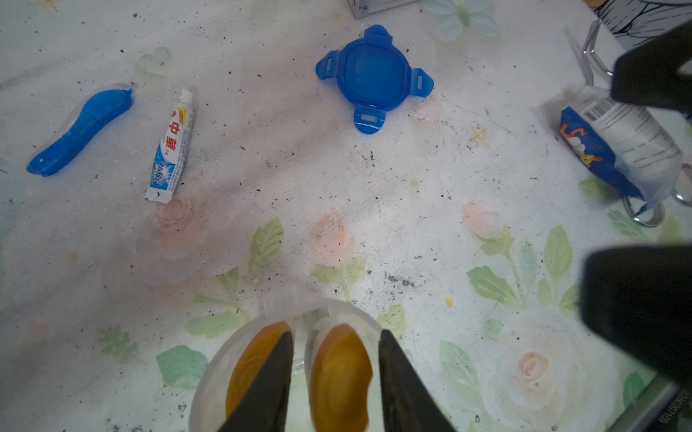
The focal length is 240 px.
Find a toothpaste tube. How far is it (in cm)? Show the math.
Location: (171, 153)
Opposite edges: (156, 201), (192, 94)
Apparent size = sqrt((192 - 156)^2 + (201 - 94)^2) = 113 px
True size: about 10.5 cm
Distance = focal length * true size / apparent size = 240 * 10.5 / 113 = 22.3 cm
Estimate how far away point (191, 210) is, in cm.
23.3
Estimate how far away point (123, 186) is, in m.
0.23
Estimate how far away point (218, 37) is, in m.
0.27
